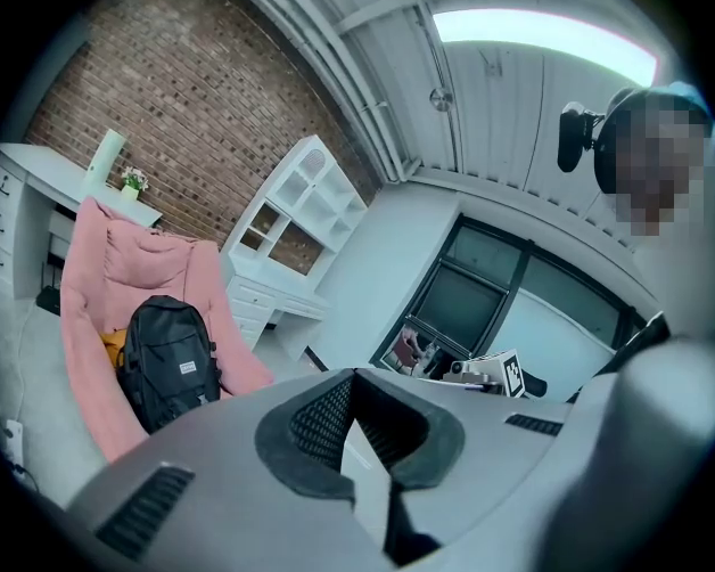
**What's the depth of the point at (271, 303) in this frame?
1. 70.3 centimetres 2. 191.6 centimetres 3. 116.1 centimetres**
3

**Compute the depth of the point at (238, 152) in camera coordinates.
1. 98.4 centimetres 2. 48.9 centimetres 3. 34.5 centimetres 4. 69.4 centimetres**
1

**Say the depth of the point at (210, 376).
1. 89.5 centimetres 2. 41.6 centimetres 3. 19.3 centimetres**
2

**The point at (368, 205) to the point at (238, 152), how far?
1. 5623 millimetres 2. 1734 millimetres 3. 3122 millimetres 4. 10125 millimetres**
2

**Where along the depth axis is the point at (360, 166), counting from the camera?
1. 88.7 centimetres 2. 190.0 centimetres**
2

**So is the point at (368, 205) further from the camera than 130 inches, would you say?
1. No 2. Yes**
1

